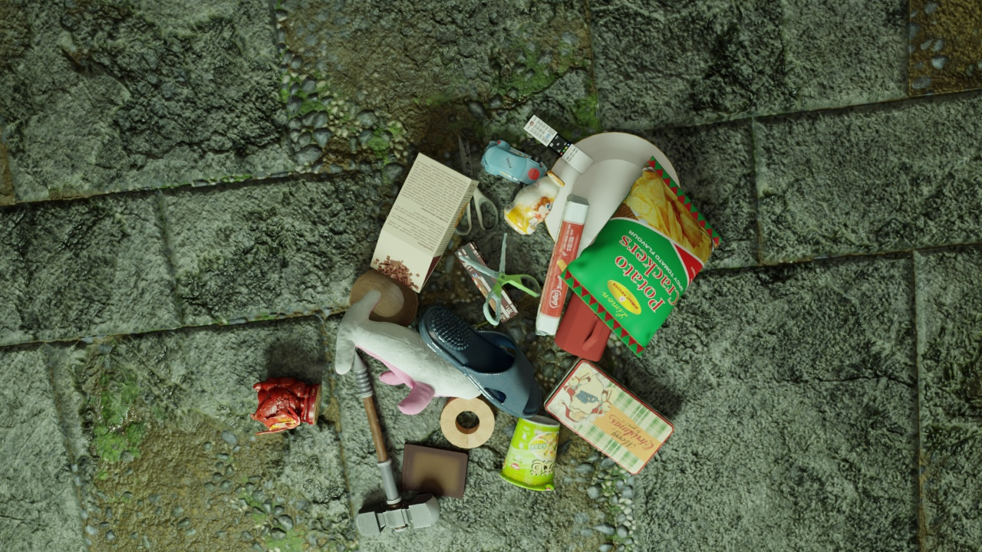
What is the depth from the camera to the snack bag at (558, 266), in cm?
113.8
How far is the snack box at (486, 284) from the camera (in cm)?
117.4
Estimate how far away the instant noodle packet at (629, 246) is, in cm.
110.9
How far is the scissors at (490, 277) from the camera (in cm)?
114.4
